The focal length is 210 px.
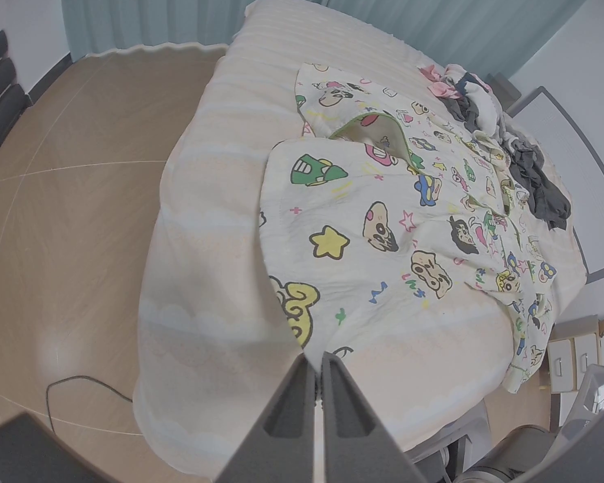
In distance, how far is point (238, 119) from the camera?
0.209m

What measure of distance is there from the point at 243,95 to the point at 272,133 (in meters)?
0.083

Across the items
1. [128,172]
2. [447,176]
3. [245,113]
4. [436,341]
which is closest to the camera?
[436,341]

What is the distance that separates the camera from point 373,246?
0.142 meters

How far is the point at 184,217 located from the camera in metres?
0.153

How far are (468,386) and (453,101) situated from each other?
679 millimetres

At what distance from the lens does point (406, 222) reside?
0.166 metres

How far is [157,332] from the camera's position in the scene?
123mm

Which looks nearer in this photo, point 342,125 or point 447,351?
point 447,351

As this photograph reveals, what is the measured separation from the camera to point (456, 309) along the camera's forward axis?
0.173 metres

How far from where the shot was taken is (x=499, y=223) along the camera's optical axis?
27.6cm

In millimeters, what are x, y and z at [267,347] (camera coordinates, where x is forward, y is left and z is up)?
(123, 22, -66)

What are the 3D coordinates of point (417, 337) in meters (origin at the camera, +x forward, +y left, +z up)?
(0.149, -0.094, -0.079)

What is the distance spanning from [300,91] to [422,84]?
19.46 inches

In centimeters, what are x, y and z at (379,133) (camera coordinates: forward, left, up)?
(21.1, -8.4, 12.1)

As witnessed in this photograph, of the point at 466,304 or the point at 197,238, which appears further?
the point at 466,304

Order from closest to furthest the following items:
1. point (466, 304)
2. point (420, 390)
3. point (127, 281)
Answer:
point (420, 390) → point (466, 304) → point (127, 281)

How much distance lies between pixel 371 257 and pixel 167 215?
15.9 centimetres

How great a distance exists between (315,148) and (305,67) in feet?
0.735

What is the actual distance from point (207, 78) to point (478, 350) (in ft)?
4.466

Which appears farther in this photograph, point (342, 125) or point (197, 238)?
point (342, 125)

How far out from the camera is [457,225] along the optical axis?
0.608ft

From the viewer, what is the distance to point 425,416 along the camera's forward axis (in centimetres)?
12.5
